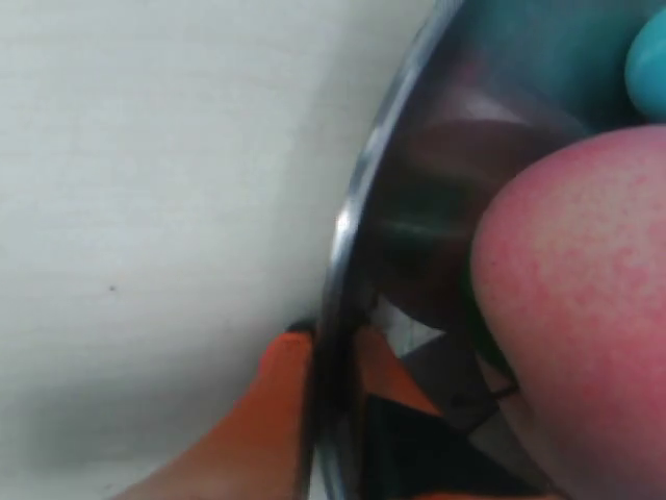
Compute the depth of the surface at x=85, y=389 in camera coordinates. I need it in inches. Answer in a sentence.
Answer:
The estimated depth of the surface at x=85, y=389 from the camera is 4.3 in.
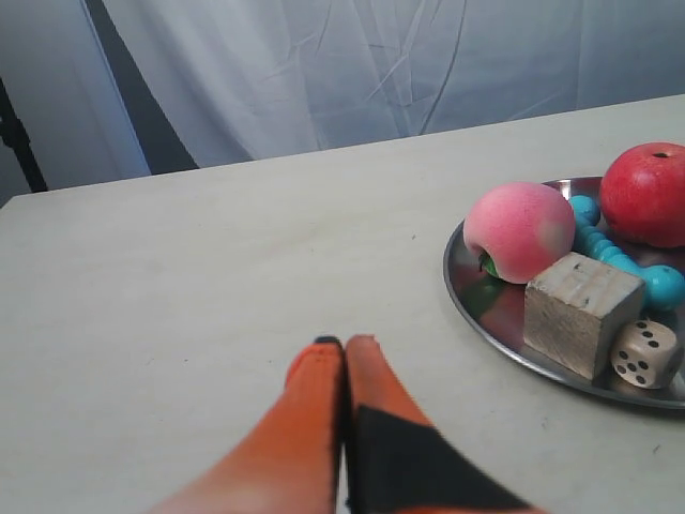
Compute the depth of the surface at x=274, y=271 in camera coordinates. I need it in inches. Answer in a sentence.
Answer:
The estimated depth of the surface at x=274, y=271 from the camera is 18.8 in.
